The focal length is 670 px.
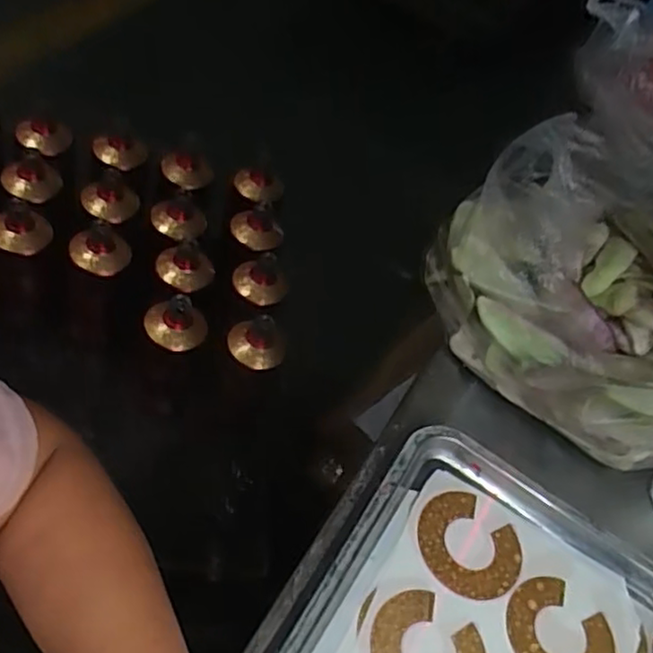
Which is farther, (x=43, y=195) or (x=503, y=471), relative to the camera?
(x=43, y=195)

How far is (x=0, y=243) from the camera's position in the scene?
2.714 feet

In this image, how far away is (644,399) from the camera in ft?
1.727

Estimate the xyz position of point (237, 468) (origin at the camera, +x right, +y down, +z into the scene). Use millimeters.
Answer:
(-125, 202, 894)

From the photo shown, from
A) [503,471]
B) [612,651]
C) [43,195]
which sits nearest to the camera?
[612,651]

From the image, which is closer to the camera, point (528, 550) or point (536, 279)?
point (528, 550)

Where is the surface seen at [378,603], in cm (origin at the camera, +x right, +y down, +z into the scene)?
(3.6, 19.1, 43.2)

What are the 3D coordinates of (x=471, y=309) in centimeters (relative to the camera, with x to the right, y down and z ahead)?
(11.6, -0.5, 58.1)

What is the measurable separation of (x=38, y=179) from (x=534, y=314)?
0.665m

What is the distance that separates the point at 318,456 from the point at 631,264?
0.452m

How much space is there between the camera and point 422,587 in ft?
1.492

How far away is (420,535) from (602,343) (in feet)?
0.721

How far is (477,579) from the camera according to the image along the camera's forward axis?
1.560 ft

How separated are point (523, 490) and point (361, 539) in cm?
15.9

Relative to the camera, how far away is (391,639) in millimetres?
421

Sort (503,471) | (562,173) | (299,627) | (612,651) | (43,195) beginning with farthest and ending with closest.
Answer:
(43,195) > (562,173) > (503,471) > (612,651) > (299,627)

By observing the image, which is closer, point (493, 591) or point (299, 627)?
point (299, 627)

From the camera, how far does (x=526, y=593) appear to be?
1.575 feet

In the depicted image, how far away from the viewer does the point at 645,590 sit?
510 mm

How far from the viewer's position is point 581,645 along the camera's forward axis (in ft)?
1.532

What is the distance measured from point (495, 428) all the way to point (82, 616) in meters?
0.412

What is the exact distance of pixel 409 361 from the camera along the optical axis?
0.873m

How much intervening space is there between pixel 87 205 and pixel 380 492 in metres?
0.616
